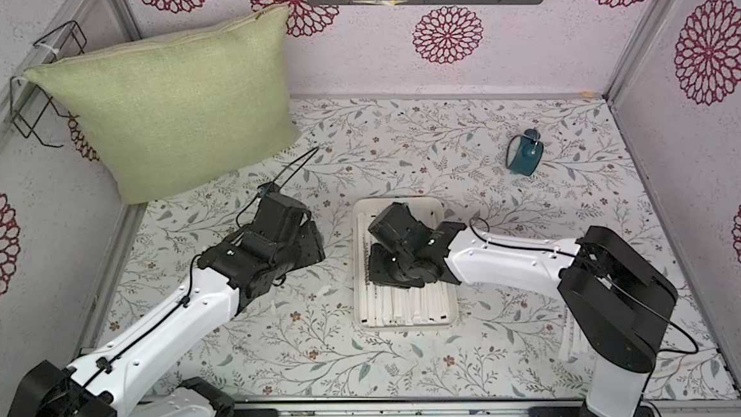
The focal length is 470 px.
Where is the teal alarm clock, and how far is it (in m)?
(530, 148), 1.023 m
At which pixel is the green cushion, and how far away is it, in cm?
(212, 99), 83.4 cm
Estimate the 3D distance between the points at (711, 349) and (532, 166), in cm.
44.9
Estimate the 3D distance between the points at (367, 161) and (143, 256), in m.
0.512
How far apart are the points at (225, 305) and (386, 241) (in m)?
0.268
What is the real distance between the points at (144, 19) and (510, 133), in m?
0.907
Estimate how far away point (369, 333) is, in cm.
85.8
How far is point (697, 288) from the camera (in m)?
0.963
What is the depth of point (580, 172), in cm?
109.0
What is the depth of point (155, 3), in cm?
106.8
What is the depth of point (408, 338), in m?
0.856
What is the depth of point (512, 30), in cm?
114.7
